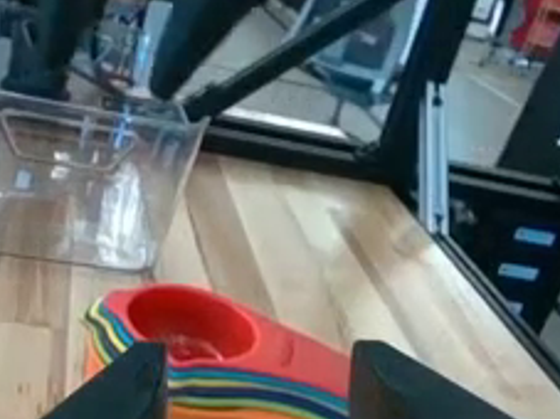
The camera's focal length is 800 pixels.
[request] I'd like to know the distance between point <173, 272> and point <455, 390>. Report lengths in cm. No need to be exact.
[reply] roughly 45 centimetres
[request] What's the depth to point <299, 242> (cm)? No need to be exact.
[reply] roughly 64 centimetres
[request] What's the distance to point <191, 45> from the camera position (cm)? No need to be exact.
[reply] roughly 25 centimetres
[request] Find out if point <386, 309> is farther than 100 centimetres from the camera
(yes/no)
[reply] no
